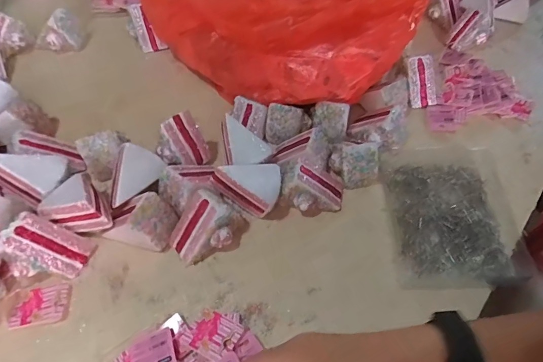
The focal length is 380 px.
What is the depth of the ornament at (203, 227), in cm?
50.6
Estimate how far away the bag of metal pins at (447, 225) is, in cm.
56.2
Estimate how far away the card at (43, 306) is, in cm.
46.2
